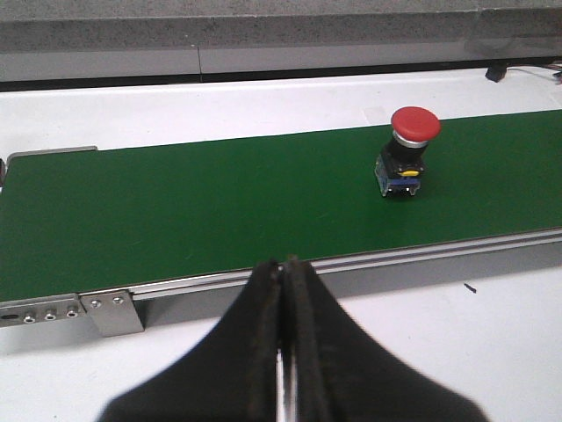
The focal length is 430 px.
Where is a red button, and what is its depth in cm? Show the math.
Pixel: (414, 123)
Edge pixels: (392, 123), (439, 123)
Size in the image = 439 - 392 = 47 px
Actual size: about 3.5 cm
Depth = focal length * actual size / size in the image = 430 * 3.5 / 47 = 32.0 cm
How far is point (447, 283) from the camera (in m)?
0.402
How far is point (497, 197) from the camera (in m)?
0.381
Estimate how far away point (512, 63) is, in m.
0.657
